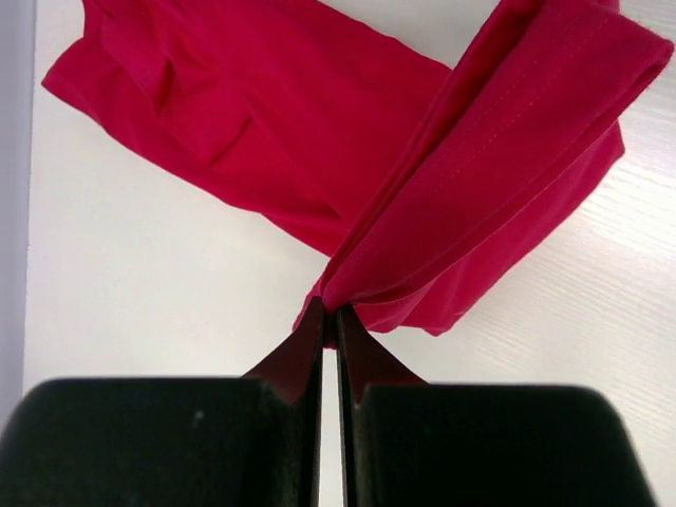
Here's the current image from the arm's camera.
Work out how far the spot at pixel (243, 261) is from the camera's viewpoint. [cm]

37.7 centimetres

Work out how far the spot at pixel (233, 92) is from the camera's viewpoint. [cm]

32.9 centimetres

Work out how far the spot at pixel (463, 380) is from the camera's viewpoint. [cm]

31.3 centimetres

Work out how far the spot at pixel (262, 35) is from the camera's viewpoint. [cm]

30.6 centimetres

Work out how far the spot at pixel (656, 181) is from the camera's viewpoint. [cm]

23.4 centimetres

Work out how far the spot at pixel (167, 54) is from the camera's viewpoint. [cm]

34.1 centimetres

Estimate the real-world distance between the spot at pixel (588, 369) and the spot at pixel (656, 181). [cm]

12.5 centimetres

